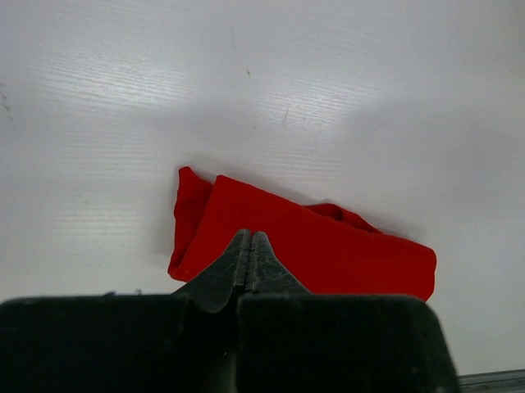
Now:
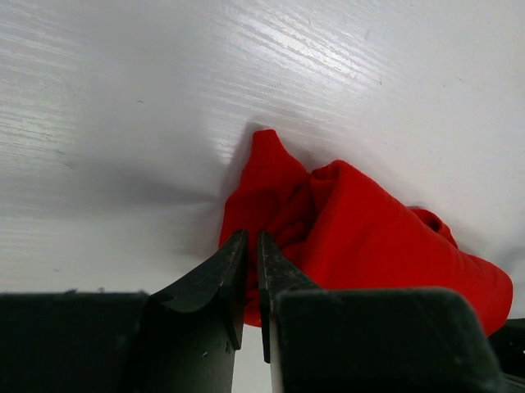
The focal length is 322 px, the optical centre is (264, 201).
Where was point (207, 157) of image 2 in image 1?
[157, 188]
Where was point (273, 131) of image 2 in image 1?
[189, 167]
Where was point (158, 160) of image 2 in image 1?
[130, 193]
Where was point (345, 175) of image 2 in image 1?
[221, 181]
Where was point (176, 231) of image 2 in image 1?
[149, 235]
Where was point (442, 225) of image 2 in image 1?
[348, 214]
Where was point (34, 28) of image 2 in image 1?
[65, 141]
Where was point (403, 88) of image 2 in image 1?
[272, 128]
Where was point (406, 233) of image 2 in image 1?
[279, 212]
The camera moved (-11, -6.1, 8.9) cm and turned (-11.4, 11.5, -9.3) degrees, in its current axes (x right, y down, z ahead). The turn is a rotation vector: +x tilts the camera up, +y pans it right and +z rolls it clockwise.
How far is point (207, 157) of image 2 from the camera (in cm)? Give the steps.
Match in image 1: (157, 188)
Lens distortion: small
With the camera's turn undone = (157, 188) rotated by (11.4, -11.5, 9.3) degrees = (83, 93)
Shift in x = 83 - 207 = -124 px
Pixels from centre = 83 - 264 = -181 px
Depth = (focal length * move right - pixels from centre * move ahead) / shift = (322 * (-11) - (-181) * 8.9) / (-124) = (-3542 - (-1610.9)) / (-124) = -1931.1 / (-124) = 15.6 cm
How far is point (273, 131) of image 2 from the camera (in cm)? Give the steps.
Match in image 1: (189, 167)
Lens distortion: small
With the camera's turn undone = (189, 167) rotated by (11.4, -11.5, 9.3) degrees = (124, 76)
Shift in x = 124 - 273 = -149 px
Pixels from centre = 124 - 264 = -140 px
Depth = (focal length * move right - pixels from centre * move ahead) / shift = (322 * (-11) - (-140) * 8.9) / (-149) = (-3542 - (-1246)) / (-149) = -2296 / (-149) = 15.4 cm
